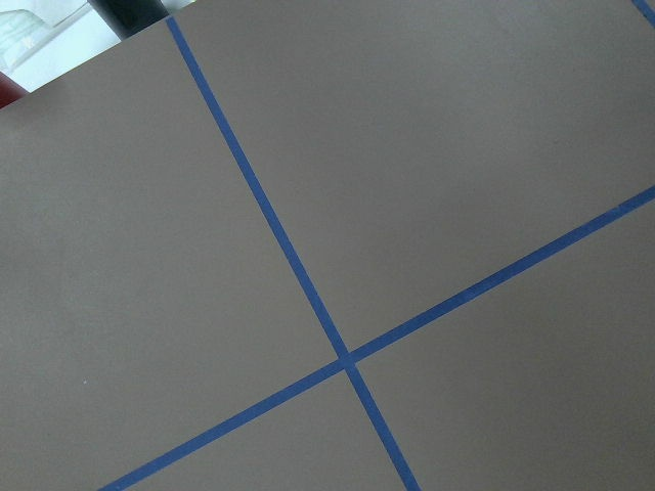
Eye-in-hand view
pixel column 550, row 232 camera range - 41 cm.
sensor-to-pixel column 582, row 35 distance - 44 cm.
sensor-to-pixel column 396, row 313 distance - 41 cm.
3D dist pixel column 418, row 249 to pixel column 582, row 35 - 26 cm.
